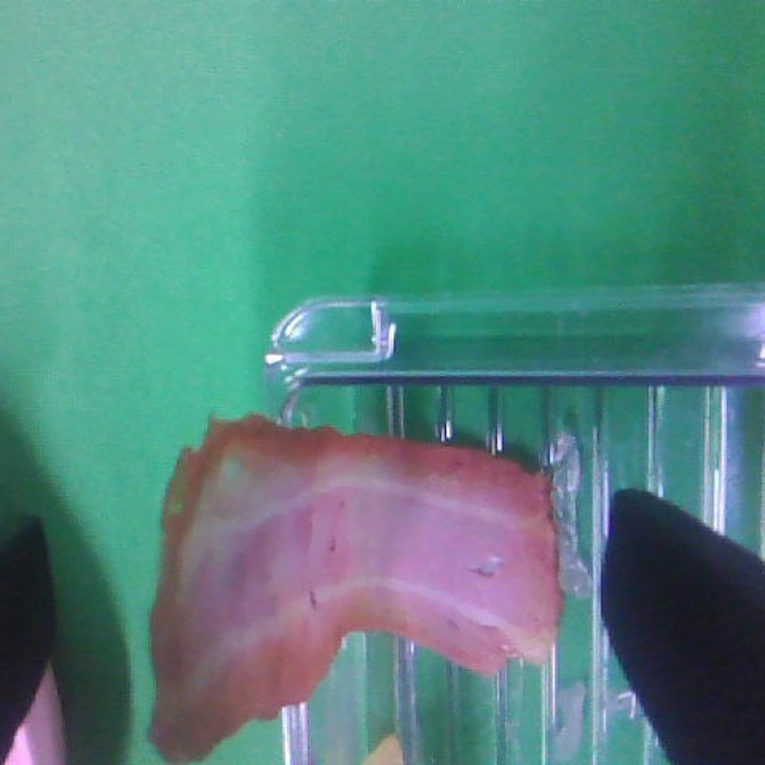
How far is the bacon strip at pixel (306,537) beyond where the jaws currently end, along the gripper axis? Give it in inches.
Roughly 0.7 in ahead of the tips.
